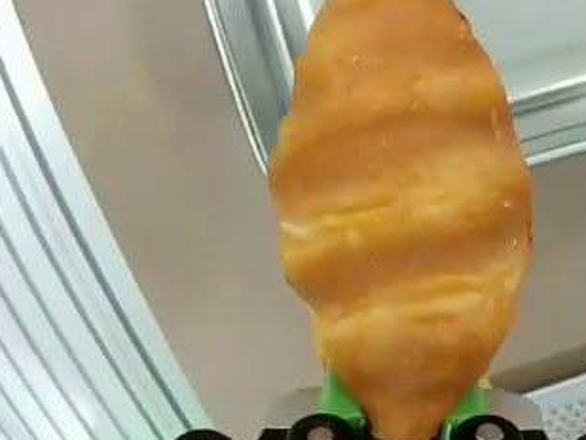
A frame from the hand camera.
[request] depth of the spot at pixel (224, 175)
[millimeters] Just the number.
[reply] 308
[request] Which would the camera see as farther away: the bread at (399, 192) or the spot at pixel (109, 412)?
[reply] spot at pixel (109, 412)
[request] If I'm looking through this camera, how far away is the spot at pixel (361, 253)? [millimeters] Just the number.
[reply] 111
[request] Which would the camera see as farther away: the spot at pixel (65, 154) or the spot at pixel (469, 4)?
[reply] spot at pixel (65, 154)
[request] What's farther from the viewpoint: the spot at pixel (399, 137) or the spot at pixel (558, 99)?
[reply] spot at pixel (558, 99)
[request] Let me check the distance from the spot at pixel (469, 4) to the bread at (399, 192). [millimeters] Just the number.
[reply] 186
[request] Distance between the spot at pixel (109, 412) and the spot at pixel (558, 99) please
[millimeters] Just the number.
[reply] 439
